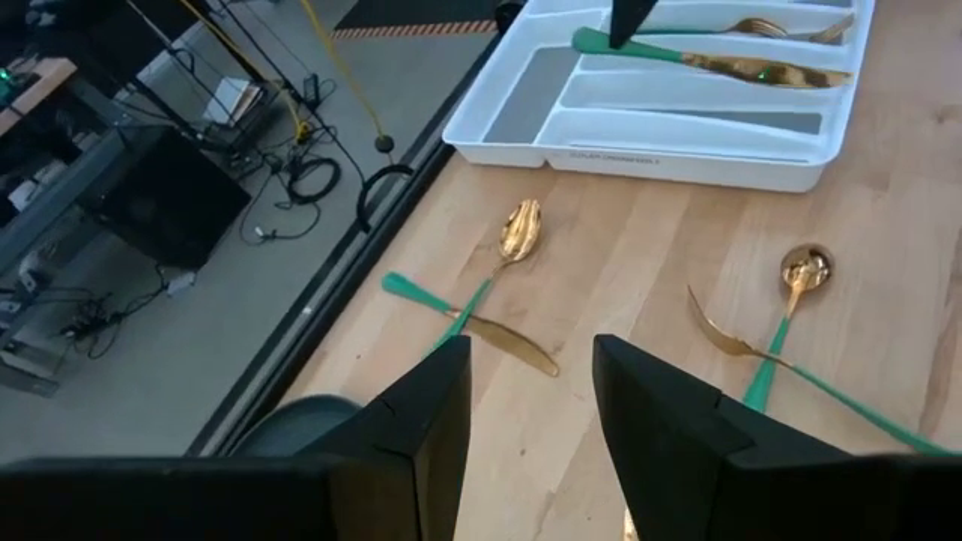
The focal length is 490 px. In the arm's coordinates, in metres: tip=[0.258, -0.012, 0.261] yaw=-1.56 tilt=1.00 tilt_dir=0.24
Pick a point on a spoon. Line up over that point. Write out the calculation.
Spoon: pixel (806, 262)
Going straight down, the gripper lands at: (640, 529)
Gap right in the image ≈ 0.157 m
Gap up in the image ≈ 0.177 m
Image right, in the arm's axes = (cos(yaw), sin(yaw)) = (cos(-1.56), sin(-1.56)) = (0.011, -1.000)
Image up, in the arm's axes = (-sin(yaw), cos(yaw)) = (1.000, 0.011)
Move = gap right × image right + gap up × image up = 0.157 × (0.011, -1.000) + 0.177 × (1.000, 0.011) = (0.179, -0.155) m
New position = tip + move = (0.258, -0.012) + (0.179, -0.155) = (0.437, -0.167) m
Length of the move = √(0.179² + (-0.155)²) = 0.237 m
Lined up already (within 0.02 m)? 0.237 ≥ 0.02, so no
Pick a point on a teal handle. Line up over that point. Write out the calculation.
Teal handle: pixel (399, 286)
Going straight down, the gripper lands at: (640, 529)
Gap right in the image ≈ -0.209 m
Gap up in the image ≈ 0.245 m
Image right, in the arm's axes = (cos(yaw), sin(yaw)) = (cos(-1.56), sin(-1.56)) = (0.011, -1.000)
Image up, in the arm's axes = (-sin(yaw), cos(yaw)) = (1.000, 0.011)
Move = gap right × image right + gap up × image up = -0.209 × (0.011, -1.000) + 0.245 × (1.000, 0.011) = (0.243, 0.212) m
New position = tip + move = (0.258, -0.012) + (0.243, 0.212) = (0.501, 0.200) m
Length of the move = √(0.243² + 0.212²) = 0.322 m
Lined up already (within 0.02 m)? 0.322 ≥ 0.02, so no
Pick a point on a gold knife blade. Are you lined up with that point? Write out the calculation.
Gold knife blade: pixel (499, 335)
Going straight down, the gripper lands at: (640, 529)
Gap right in the image ≈ -0.097 m
Gap up in the image ≈ 0.165 m
Image right, in the arm's axes = (cos(yaw), sin(yaw)) = (cos(-1.56), sin(-1.56)) = (0.011, -1.000)
Image up, in the arm's axes = (-sin(yaw), cos(yaw)) = (1.000, 0.011)
Move = gap right × image right + gap up × image up = -0.097 × (0.011, -1.000) + 0.165 × (1.000, 0.011) = (0.164, 0.099) m
New position = tip + move = (0.258, -0.012) + (0.164, 0.099) = (0.422, 0.087) m
Length of the move = √(0.164² + 0.099²) = 0.192 m
Lined up (within 0.02 m)? 0.192 ≥ 0.02, so no
